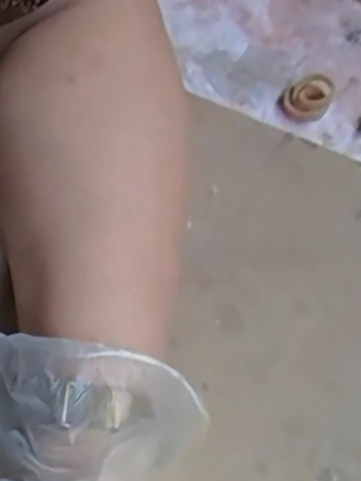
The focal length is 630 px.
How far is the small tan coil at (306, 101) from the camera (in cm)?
30.7
